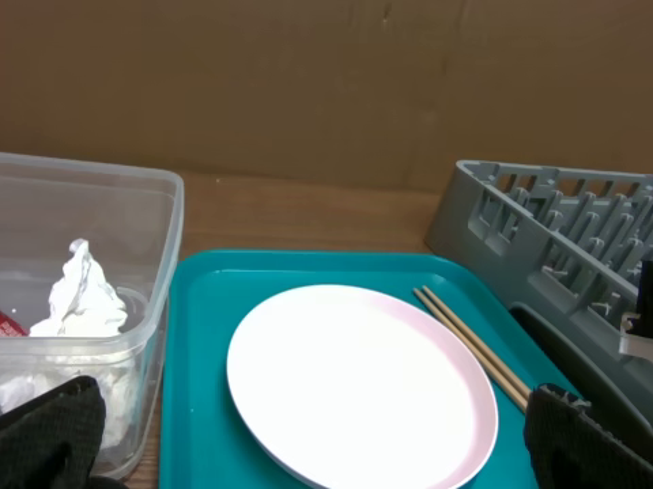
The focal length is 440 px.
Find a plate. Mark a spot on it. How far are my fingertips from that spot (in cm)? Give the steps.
Where the fingertips would meet: pixel (312, 402), depth ≈ 9.5 cm
Plate: pixel (362, 394), depth ≈ 30.9 cm
Ahead = object depth - fingertip depth = 30.9 - 9.5 = 21.4 cm
Right of the fingertips ≈ 3.3 cm
Down from the fingertips ≈ 7.0 cm
Total distance = sqrt(ahead^2 + right^2 + down^2) = sqrt(21.4^2 + 3.3^2 + 7.0^2) = 22.8 cm
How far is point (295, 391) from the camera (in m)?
0.301
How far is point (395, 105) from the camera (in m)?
0.596
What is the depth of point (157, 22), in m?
0.495
